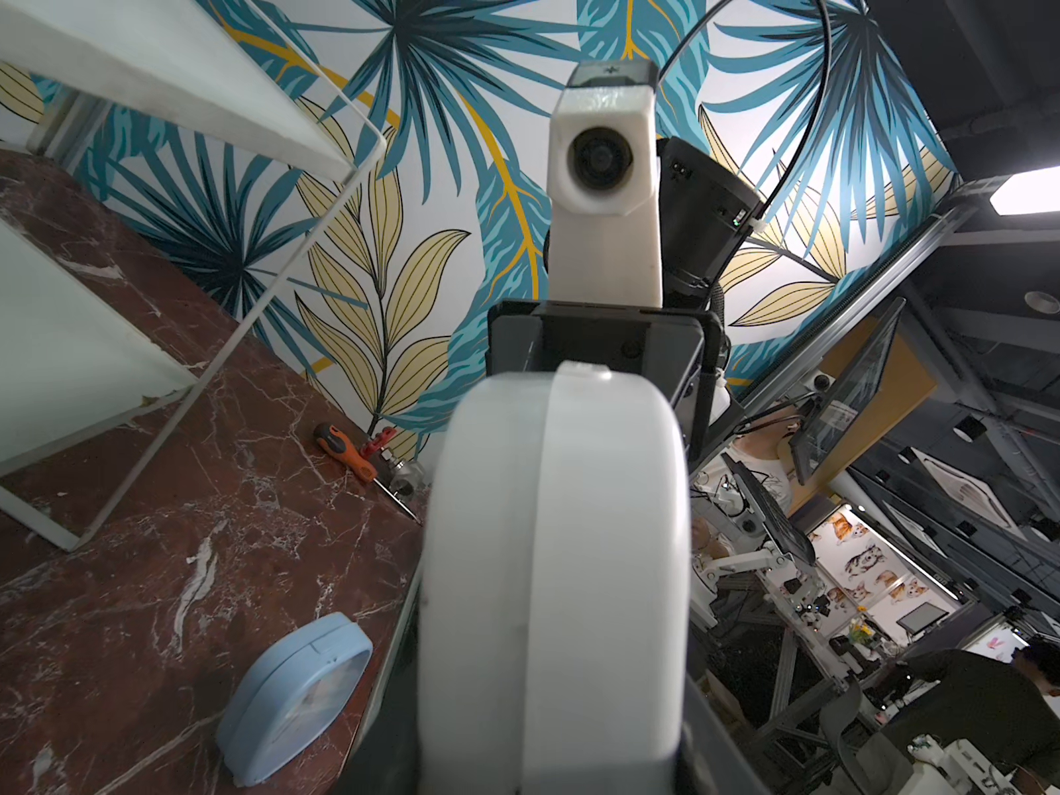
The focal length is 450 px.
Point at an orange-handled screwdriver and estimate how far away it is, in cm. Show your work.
Location: (330, 440)
Endpoints: (316, 426), (376, 477)
Span in the image = √((376 - 316)² + (477 - 426)²) = 79 px
True span ≈ 10.4 cm
Distance from the camera = focal length × true span / span in the image = 450 × 10.4 / 79 = 59.2 cm
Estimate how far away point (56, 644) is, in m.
0.286
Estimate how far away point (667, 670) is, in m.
0.065
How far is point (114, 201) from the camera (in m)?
0.676
